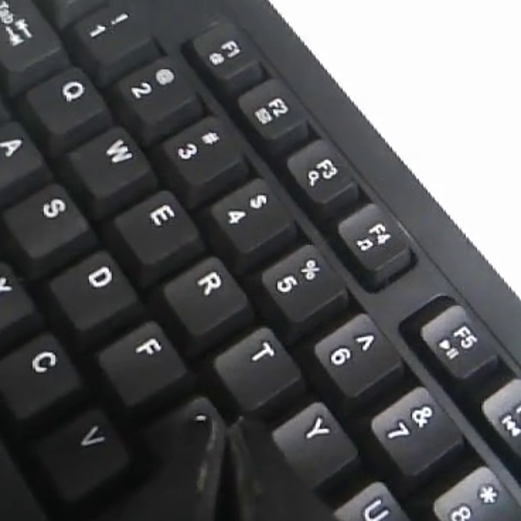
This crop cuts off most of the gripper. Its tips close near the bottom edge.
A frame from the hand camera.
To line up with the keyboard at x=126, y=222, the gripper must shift left.
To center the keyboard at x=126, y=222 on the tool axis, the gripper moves 2.0cm to the left and 3.9cm up.
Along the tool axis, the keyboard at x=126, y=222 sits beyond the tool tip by 4.7cm.
